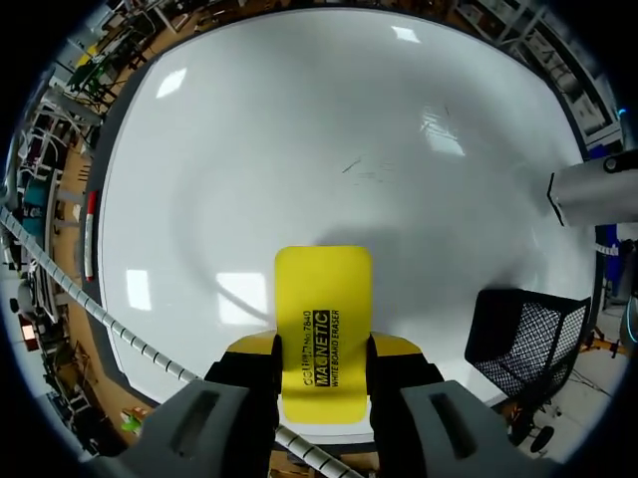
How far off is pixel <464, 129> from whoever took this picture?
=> roughly 0.154 m
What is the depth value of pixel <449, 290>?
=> roughly 0.149 m
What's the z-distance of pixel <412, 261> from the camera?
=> roughly 0.152 m
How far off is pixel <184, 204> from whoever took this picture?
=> roughly 0.163 m
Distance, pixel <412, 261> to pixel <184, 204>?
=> roughly 0.204 m
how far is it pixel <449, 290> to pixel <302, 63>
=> roughly 0.266 m
